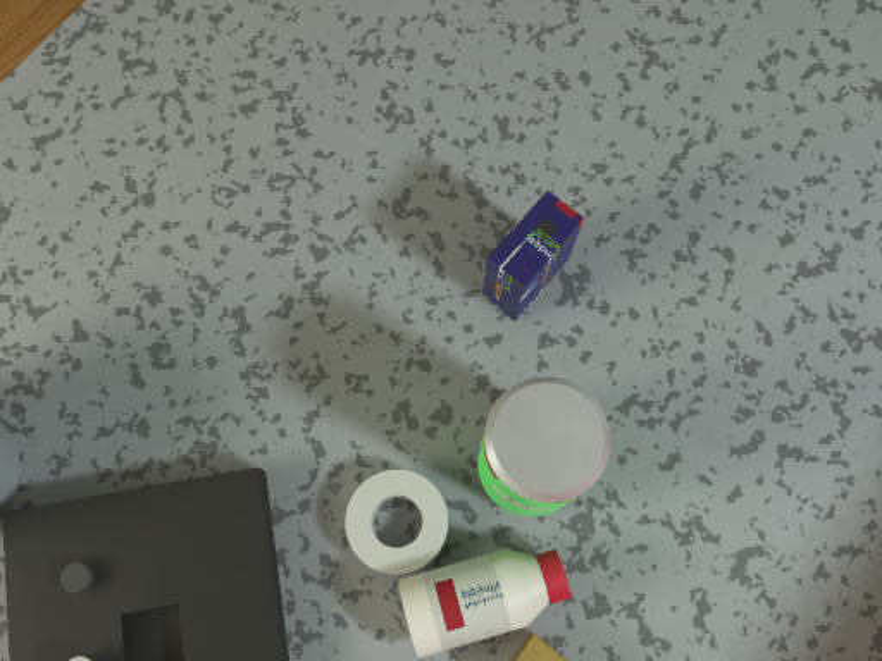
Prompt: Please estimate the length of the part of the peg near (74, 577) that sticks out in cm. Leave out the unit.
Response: 0.8

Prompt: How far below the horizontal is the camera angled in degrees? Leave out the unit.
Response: 75

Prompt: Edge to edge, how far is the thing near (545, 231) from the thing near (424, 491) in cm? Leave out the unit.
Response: 12.1

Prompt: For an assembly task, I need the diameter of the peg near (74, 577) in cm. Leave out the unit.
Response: 1.7

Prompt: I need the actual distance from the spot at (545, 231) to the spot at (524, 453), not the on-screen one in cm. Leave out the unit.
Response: 14.8

